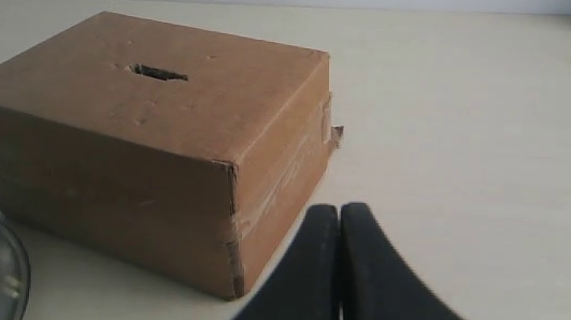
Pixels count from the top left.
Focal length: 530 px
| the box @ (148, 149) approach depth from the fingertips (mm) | 155 |
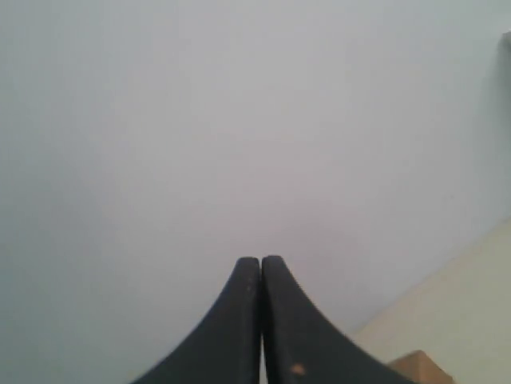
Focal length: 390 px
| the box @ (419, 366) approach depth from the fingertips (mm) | 168 |
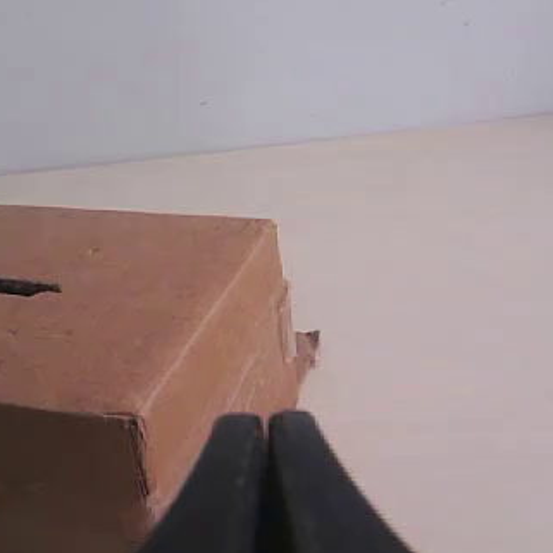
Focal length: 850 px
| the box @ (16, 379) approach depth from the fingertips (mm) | 168 |
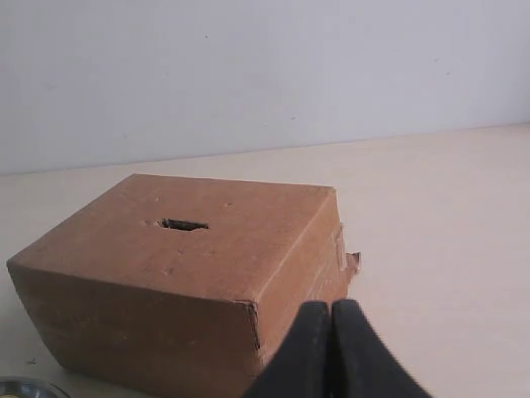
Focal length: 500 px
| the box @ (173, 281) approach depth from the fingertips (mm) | 168 |
